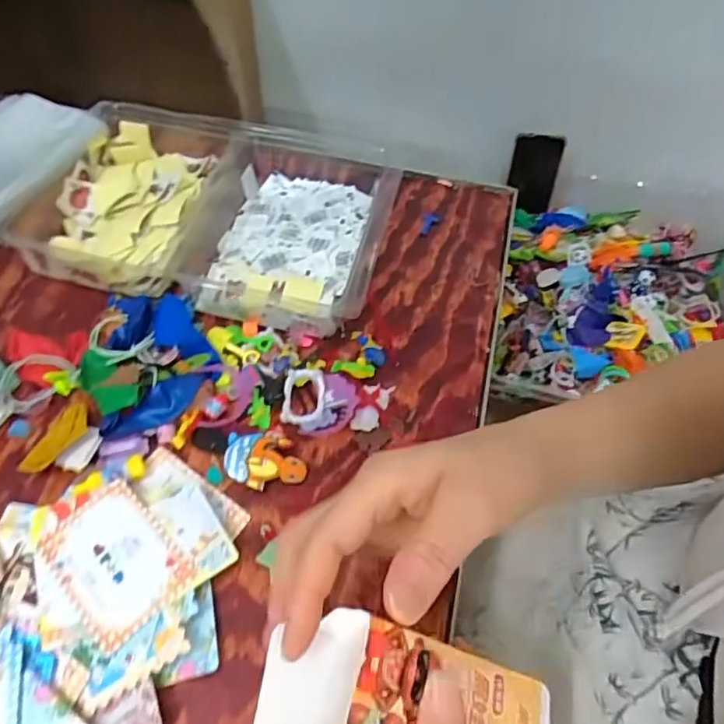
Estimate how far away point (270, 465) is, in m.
0.399
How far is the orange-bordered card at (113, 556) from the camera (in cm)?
35.5
